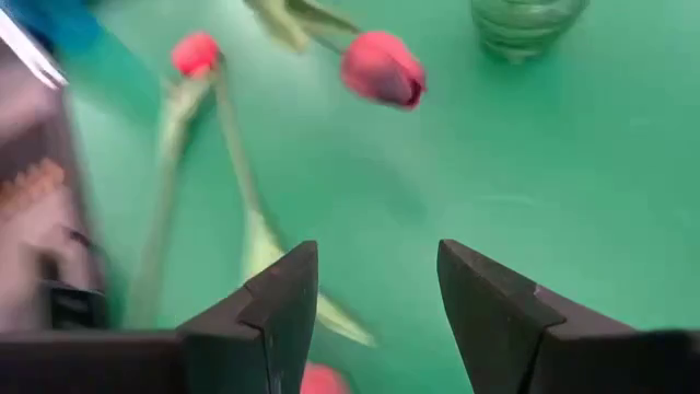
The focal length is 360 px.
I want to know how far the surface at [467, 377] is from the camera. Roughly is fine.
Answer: 0.18 m
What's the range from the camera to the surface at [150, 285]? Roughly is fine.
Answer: 0.25 m
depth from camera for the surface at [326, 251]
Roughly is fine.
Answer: 0.23 m
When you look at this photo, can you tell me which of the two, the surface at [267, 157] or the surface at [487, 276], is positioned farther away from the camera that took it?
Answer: the surface at [267, 157]
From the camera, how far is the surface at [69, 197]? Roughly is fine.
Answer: 0.31 m
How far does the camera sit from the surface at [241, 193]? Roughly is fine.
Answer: 0.27 m
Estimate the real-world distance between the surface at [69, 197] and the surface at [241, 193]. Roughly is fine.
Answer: 0.17 m
